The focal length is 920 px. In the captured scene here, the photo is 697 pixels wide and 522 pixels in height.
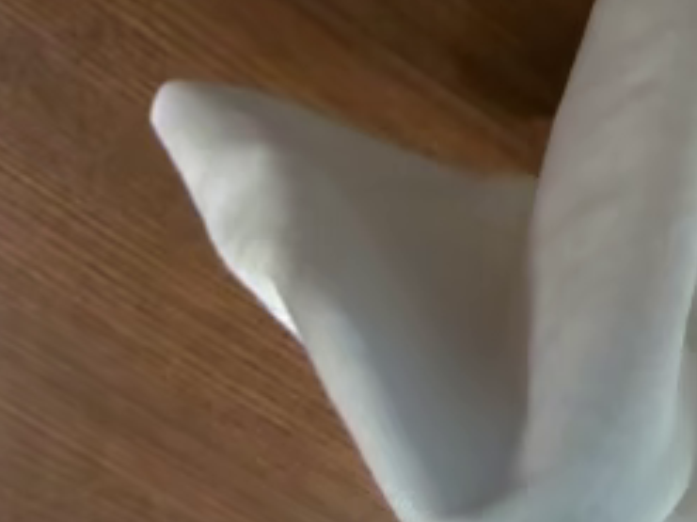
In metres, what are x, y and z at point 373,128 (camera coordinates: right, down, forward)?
(0.006, -0.029, 0.205)

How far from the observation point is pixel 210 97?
0.196 m

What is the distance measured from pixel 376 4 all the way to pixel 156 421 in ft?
0.343

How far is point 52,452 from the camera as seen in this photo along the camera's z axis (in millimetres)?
218

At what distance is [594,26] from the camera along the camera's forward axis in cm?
19.3

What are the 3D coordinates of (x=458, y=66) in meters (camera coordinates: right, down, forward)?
(0.025, -0.043, 0.203)

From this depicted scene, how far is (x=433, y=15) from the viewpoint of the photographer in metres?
0.202

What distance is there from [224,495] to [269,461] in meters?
0.013

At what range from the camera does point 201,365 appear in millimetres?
214

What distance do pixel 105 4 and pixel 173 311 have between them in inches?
2.60

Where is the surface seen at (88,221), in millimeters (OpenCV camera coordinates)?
(-54, -8, 210)

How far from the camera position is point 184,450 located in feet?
0.713

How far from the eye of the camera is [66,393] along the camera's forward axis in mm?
216

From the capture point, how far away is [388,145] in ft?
0.650

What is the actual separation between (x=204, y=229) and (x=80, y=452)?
2.27 inches

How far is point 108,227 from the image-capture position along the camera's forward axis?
0.690 feet

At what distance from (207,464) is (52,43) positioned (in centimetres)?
9.6

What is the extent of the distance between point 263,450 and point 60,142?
8.0 cm
